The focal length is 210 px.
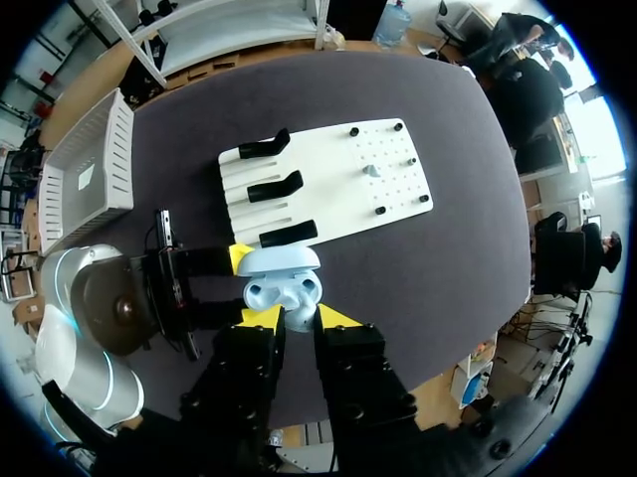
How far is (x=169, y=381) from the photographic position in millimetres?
256

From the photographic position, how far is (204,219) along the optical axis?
27.3 cm

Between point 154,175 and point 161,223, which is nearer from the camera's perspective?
point 161,223

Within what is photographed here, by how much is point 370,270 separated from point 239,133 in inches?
10.96

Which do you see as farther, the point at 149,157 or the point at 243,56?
the point at 243,56

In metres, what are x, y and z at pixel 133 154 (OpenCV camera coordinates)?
(-0.312, -0.141, 0.267)

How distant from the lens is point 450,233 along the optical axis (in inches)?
11.59

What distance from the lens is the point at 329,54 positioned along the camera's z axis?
0.294 meters

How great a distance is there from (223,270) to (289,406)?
31.0 centimetres

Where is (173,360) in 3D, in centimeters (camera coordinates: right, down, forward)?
(-23.0, 22.3, 26.0)

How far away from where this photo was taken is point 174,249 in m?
0.142

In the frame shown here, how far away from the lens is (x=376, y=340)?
74 millimetres

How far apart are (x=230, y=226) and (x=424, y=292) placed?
31.1 cm

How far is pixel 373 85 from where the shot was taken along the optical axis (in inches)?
11.61

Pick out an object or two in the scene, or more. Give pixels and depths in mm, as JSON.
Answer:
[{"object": "open case", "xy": [284, 290], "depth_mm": 113}, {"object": "small pale blue earbud", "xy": [300, 316], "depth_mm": 108}]

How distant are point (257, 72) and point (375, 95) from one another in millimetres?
212

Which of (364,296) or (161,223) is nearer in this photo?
(161,223)

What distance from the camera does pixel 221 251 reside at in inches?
5.37
